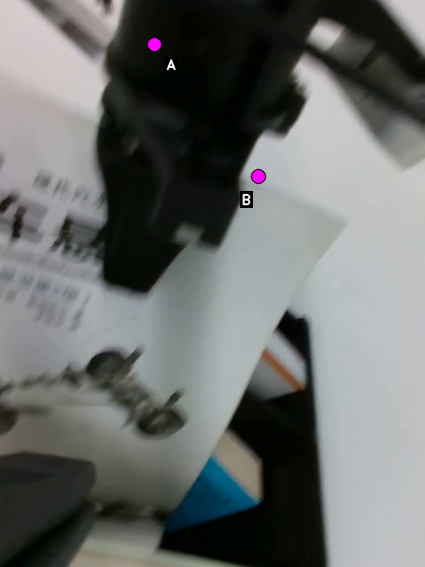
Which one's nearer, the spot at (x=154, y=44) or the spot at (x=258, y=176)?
spot at (x=154, y=44)
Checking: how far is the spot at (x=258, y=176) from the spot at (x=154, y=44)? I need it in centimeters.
34.5
